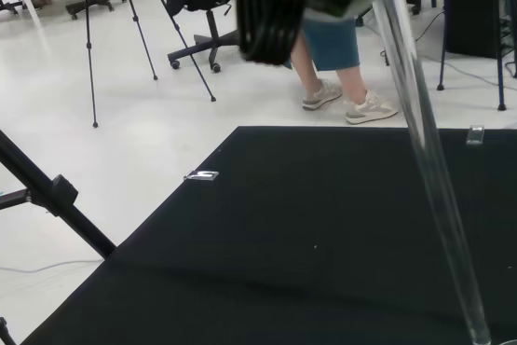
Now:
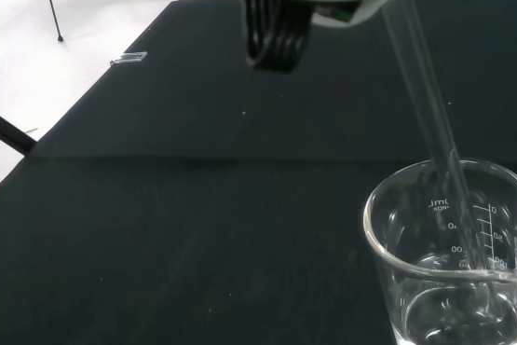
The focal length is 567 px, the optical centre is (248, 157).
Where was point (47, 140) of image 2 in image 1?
[127, 246]
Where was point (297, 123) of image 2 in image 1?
[367, 264]
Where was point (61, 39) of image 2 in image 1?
[95, 125]
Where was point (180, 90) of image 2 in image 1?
[252, 215]
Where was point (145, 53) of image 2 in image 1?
[217, 173]
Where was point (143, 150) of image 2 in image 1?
[220, 270]
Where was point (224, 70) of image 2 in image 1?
[294, 201]
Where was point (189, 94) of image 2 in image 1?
[261, 220]
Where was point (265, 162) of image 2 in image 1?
[339, 299]
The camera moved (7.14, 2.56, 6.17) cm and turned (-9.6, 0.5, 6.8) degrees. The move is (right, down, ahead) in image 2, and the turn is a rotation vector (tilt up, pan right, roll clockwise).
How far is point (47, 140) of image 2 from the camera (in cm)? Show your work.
Match in image 1: (127, 246)
Lens distortion: small
With the camera's turn undone = (127, 246) rotated by (9.6, -0.5, -6.8) degrees = (129, 164)
Parallax in x = 129 − 47 = 82 px
Pixels from centre = 129 − 248 = -119 px
Depth = (focal length × move right − pixels from centre × move ahead) ÷ parallax = (567 × 7.14 − (-119) × 6.17) ÷ 82 = (4048.38 − (-734.23)) ÷ 82 = 4782.61 ÷ 82 = 58.3 cm
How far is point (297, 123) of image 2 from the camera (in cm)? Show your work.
Match in image 1: (367, 264)
Lens distortion: small
With the camera's turn undone = (367, 264) rotated by (9.6, -0.5, -6.8) degrees = (366, 154)
Parallax in x = 366 − 297 = 69 px
Pixels from centre = 366 − 248 = 118 px
Depth = (focal length × move right − pixels from centre × move ahead) ÷ parallax = (567 × 7.14 − 118 × 6.17) ÷ 69 = (4048.38 − 728.06) ÷ 69 = 3320.32 ÷ 69 = 48.1 cm
